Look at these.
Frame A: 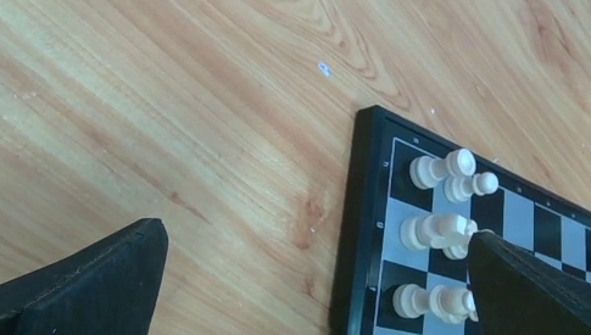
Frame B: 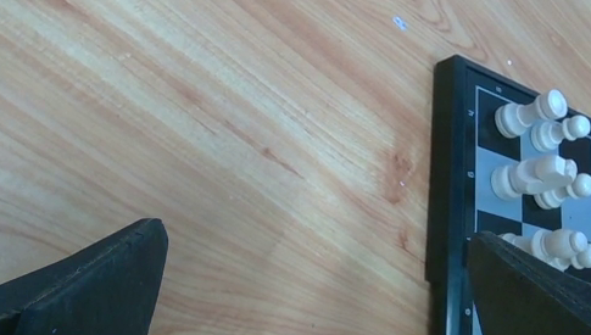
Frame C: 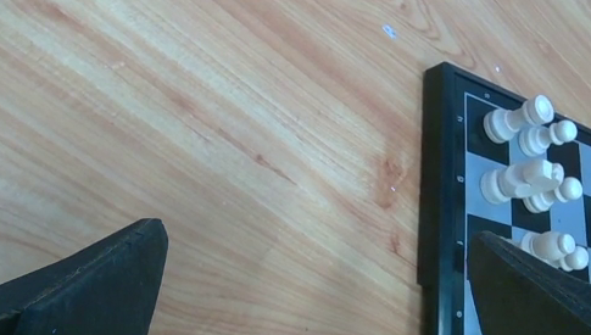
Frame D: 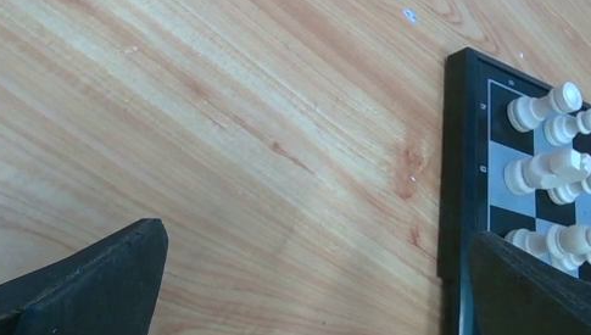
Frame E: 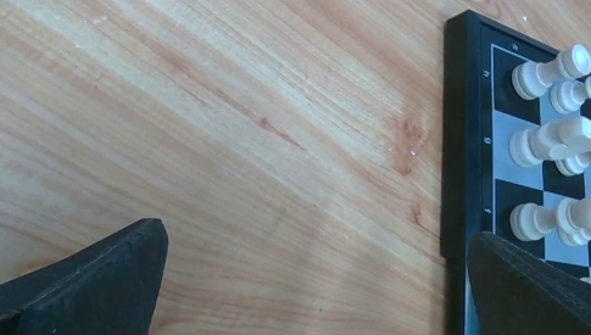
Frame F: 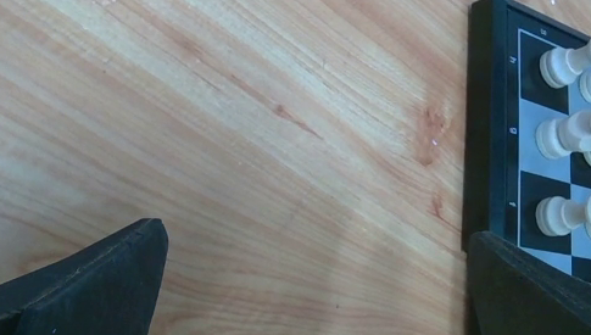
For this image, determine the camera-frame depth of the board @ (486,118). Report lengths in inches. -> ~8.3 in
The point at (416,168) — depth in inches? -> ~8.2 in
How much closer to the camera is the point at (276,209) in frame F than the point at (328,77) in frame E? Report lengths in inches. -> 1.3 in
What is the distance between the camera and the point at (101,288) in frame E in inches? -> ~4.2 in
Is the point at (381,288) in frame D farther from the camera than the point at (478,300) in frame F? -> yes
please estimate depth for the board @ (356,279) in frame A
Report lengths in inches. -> ~9.6 in
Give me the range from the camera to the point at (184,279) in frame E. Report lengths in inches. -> ~6.7 in
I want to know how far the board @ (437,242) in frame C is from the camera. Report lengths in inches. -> ~9.4 in
